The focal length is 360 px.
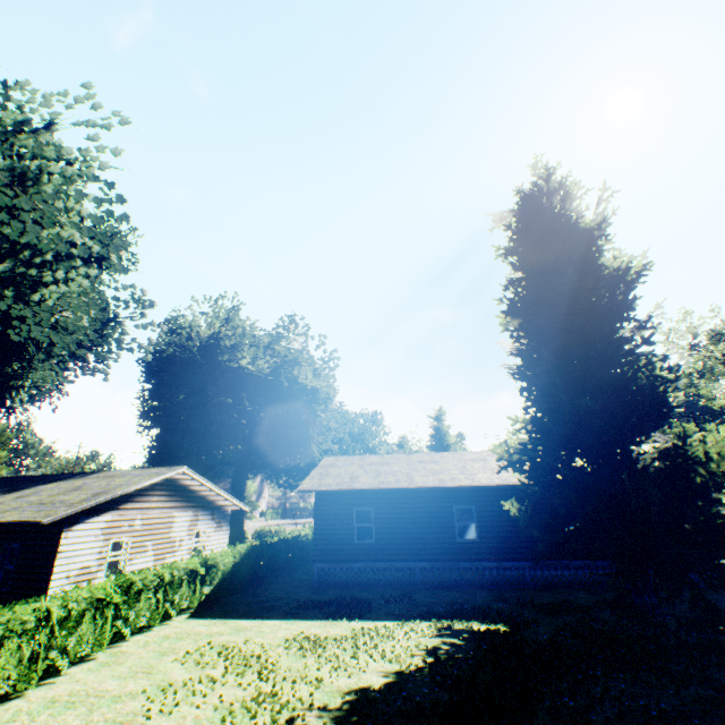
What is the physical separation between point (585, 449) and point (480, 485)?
187 inches

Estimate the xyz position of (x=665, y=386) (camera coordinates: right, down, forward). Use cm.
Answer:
(1081, 87, 1293)

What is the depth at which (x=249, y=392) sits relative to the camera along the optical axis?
105 ft

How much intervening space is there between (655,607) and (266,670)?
13.2 m

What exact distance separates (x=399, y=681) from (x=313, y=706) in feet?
6.98

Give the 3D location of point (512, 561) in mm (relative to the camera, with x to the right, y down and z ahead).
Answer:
(7020, 9298, 16953)

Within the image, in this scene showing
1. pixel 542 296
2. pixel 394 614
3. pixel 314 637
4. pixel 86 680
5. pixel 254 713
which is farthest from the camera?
pixel 542 296

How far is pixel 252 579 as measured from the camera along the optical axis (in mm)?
20000

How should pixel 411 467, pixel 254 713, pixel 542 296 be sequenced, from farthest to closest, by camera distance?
pixel 411 467 > pixel 542 296 > pixel 254 713

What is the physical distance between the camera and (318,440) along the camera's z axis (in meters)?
33.9

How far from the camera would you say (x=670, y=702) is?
7328 millimetres

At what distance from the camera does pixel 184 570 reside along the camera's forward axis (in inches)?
558

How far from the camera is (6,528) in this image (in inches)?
577

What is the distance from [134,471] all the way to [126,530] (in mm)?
3856

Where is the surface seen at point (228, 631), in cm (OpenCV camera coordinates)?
(-446, 893, 1203)

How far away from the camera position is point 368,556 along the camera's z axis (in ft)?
58.3

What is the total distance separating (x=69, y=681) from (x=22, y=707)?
3.88ft

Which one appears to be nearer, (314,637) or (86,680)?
(86,680)

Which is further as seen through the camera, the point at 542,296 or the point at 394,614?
the point at 542,296

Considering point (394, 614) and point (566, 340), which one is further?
point (566, 340)

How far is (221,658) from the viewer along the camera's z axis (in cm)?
995

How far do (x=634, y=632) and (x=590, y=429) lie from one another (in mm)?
6368

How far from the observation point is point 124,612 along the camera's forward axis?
11.3 meters
